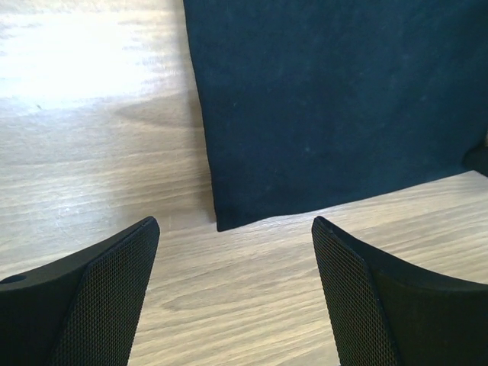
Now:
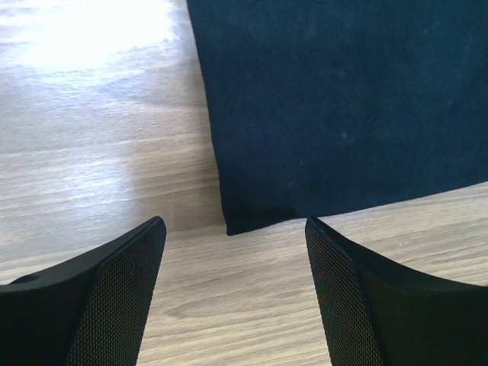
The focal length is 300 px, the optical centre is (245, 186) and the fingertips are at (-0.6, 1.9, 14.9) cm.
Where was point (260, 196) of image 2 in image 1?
[244, 198]
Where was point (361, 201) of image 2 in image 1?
[323, 202]
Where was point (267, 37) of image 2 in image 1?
[248, 76]
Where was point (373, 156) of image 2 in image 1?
[330, 165]
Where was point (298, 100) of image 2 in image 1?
[272, 122]
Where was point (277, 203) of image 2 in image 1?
[257, 204]
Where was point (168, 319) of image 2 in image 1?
[164, 312]
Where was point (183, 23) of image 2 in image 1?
[183, 63]
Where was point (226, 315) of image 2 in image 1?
[214, 306]
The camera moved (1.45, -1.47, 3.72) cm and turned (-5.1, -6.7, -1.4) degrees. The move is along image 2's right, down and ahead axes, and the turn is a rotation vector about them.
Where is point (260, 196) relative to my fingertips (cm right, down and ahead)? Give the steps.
Same point in image 1: (244, 198)
Lens distortion: small
Corrected for the turn = (244, 198) rotated by (5.1, 6.7, 1.4) degrees = (279, 172)
Parallax in y = 172 - 196 = -24 px
Pixels from centre = 172 - 186 = -14 px
Depth = (focal length * move down - pixels from centre * move ahead) / parallax = (300 * (-1.47) - (-14) * 3.72) / (-24) = (-441 - (-52.08)) / (-24) = -388.92 / (-24) = 16.2 cm
Right of the camera = (x - centre x) * depth / focal length = (260 - 245) * 16.2 / 300 = 0.8 cm
Down from the camera = (y - centre y) * depth / focal length = (196 - 186) * 16.2 / 300 = 0.5 cm
Offset = (right, down, depth) - fingertips = (0.8, 0.5, 16.2) - (-0.6, 1.9, 14.9) = (1.4, -1.4, 1.3) cm
Between the fingers? no
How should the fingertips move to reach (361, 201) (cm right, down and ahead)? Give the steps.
Same point in image 1: (323, 202)
Lens distortion: small
Corrected for the turn = (323, 202) rotated by (5.1, 6.7, 1.4) degrees = (362, 178)
Parallax in y = 178 - 201 = -23 px
Pixels from centre = 178 - 186 = -8 px
Depth = (focal length * move down - pixels from centre * move ahead) / parallax = (300 * (-1.47) - (-8) * 3.72) / (-23) = (-441 - (-29.76)) / (-23) = -411.24 / (-23) = 17.9 cm
Right of the camera = (x - centre x) * depth / focal length = (361 - 245) * 17.9 / 300 = 6.9 cm
Down from the camera = (y - centre y) * depth / focal length = (201 - 186) * 17.9 / 300 = 0.9 cm
Offset = (right, down, depth) - fingertips = (6.9, 0.9, 17.9) - (-0.6, 1.9, 14.9) = (7.5, -1.0, 3.0) cm
Between the fingers? no
